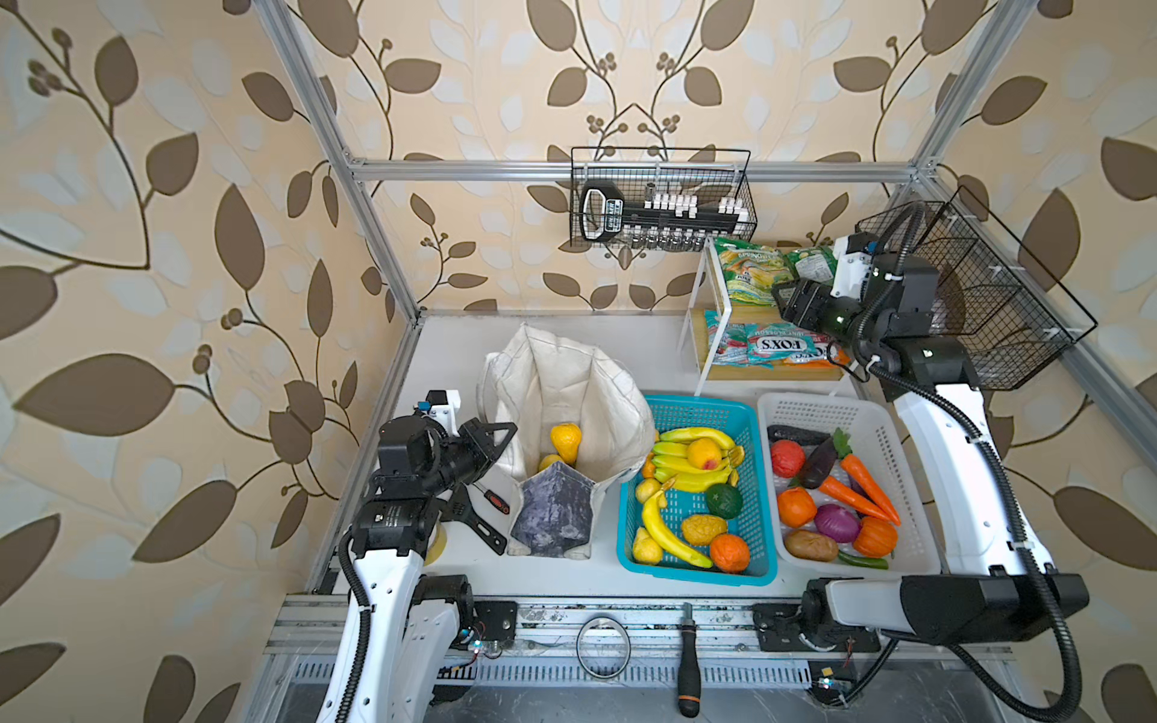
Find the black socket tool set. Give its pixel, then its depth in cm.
(664, 222), 84.8 cm
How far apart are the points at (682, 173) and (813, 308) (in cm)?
44.8
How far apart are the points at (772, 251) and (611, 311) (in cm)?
51.8
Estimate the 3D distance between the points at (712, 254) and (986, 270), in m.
0.450
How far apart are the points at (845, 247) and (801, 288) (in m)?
0.080
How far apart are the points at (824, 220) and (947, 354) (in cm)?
67.6
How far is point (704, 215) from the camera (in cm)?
83.6
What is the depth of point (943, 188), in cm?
87.5
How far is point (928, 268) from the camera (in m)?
0.492
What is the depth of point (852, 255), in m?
0.608
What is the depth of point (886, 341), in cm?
50.2
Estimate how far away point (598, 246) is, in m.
1.131
